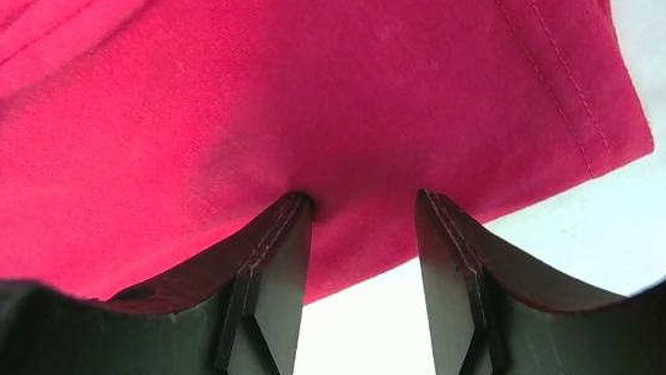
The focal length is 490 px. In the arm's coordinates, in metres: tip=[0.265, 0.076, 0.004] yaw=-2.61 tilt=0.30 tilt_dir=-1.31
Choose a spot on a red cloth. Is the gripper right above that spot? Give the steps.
Red cloth: at (221, 26)
Spot straight below the gripper: (355, 195)
Offset right in the image ≈ -0.033 m
Offset up in the image ≈ 0.054 m
Image right, in the arm's axes = (cos(yaw), sin(yaw)) = (cos(-2.61), sin(-2.61)) = (-0.862, -0.507)
Image up, in the arm's axes = (-sin(yaw), cos(yaw)) = (0.507, -0.862)
Move = offset right × image right + offset up × image up = -0.033 × (-0.862, -0.507) + 0.054 × (0.507, -0.862) = (0.056, -0.030) m
Goal = tip + move = (0.265, 0.076) + (0.056, -0.030) = (0.321, 0.046) m
Length of the move = √(0.056² + (-0.030)²) = 0.064 m
Lined up (within 0.02 m)? 0.064 ≥ 0.02, so no
